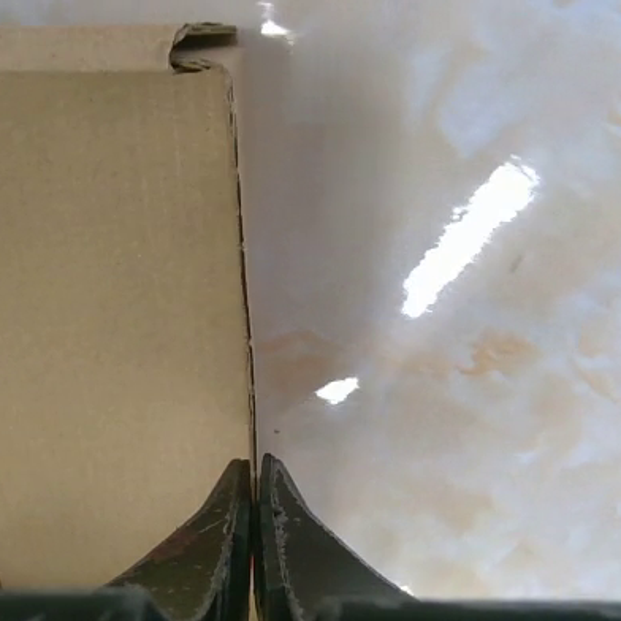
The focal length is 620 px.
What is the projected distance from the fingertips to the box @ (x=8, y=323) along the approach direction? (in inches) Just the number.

1.2

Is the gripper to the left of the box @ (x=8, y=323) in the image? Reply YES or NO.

NO

